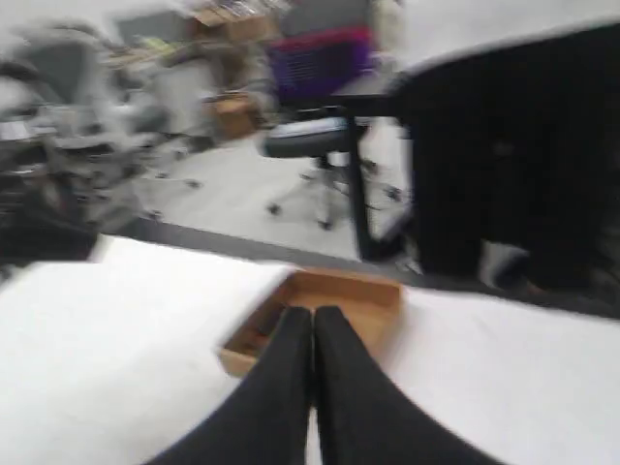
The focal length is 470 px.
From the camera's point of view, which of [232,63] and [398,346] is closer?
[398,346]

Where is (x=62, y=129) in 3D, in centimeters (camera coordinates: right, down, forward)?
(-124.4, -40.6, 239.3)

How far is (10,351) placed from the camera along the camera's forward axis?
624 millimetres

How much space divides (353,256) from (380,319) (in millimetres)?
1321

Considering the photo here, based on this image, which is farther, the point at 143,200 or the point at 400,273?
the point at 143,200

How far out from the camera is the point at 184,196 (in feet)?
8.84

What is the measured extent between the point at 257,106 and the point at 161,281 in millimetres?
2872

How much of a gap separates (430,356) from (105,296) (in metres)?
0.47

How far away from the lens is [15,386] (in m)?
0.56

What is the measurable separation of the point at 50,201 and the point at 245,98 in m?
3.13

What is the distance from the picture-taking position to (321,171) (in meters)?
2.29

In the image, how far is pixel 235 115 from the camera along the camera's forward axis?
3398mm

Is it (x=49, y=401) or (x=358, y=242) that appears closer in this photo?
(x=49, y=401)

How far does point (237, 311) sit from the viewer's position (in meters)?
0.60

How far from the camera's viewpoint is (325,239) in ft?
6.57

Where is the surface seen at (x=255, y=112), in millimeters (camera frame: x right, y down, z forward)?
(-407, -709, 3447)

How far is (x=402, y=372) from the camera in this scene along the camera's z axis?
1.536 feet

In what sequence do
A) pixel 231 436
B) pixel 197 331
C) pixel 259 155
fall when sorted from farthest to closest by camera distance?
pixel 259 155, pixel 197 331, pixel 231 436

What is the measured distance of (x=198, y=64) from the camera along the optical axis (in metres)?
3.66

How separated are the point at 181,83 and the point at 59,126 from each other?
1378mm

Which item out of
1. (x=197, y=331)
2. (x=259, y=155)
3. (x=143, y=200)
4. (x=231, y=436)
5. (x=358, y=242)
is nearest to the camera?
(x=231, y=436)

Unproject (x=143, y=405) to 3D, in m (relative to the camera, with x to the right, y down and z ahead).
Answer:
(-0.174, 0.203, 0.497)

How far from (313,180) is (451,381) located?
6.807 feet
